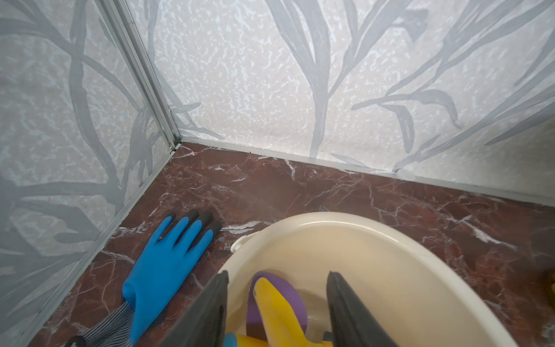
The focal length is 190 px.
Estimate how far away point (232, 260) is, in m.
0.153
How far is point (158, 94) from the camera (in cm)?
45.2
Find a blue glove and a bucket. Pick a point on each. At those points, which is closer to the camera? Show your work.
Blue glove: pixel (166, 262), depth ≈ 29.4 cm
Bucket: pixel (426, 307), depth ≈ 16.6 cm
Comparison: 16.6 < 29.4
Closer to the camera: bucket
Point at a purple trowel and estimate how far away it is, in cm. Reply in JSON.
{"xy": [255, 327], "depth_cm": 16.3}
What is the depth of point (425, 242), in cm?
35.6
